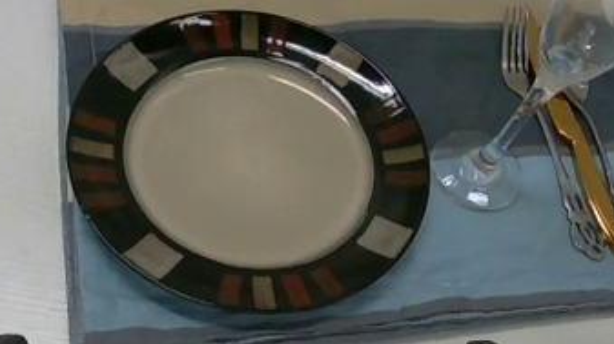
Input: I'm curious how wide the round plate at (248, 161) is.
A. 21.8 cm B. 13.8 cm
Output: A
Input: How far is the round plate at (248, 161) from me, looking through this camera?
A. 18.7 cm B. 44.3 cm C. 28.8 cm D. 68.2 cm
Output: B
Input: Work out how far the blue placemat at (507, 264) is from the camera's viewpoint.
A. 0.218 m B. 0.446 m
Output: B
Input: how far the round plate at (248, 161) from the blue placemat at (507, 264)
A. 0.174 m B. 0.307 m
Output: A
